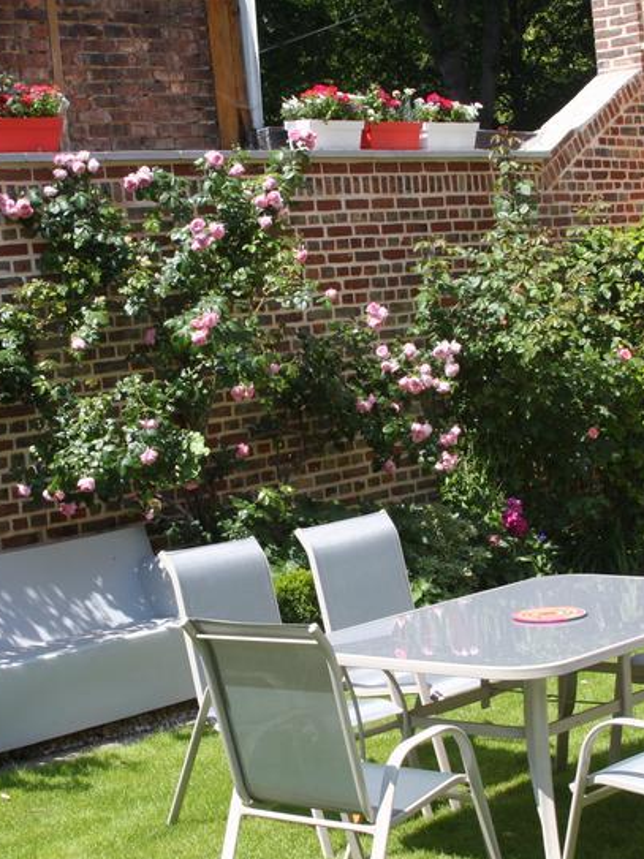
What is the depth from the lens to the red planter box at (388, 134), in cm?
921.9
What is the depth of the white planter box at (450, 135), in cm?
957.8
